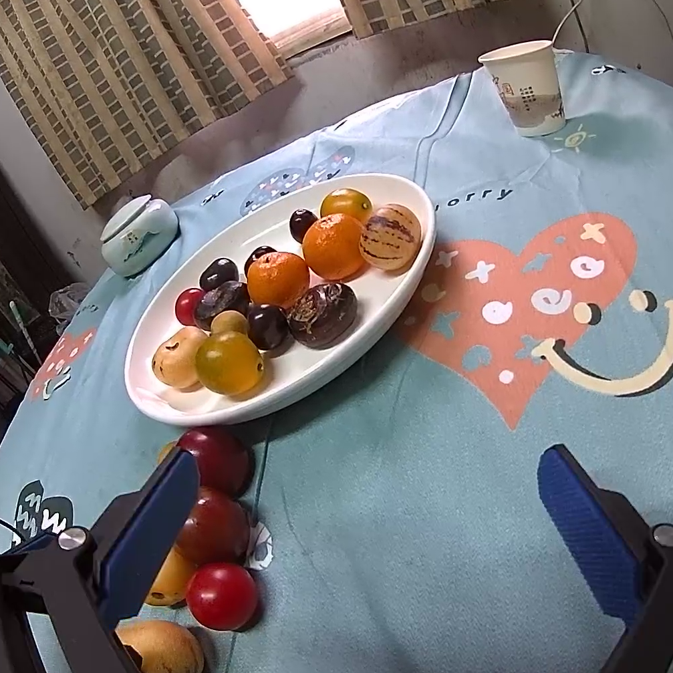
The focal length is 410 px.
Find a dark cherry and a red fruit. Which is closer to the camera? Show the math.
Dark cherry: at (266, 321), depth ≈ 23.9 cm
Red fruit: at (222, 592), depth ≈ 13.5 cm
Comparison: 13.5 < 23.9
Answer: red fruit
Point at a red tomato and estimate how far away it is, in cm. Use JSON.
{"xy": [188, 299], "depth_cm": 30.7}
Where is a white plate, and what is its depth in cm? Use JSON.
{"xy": [311, 375], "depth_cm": 18.7}
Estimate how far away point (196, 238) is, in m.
0.50
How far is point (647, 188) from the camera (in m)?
0.21
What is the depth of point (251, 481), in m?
0.20
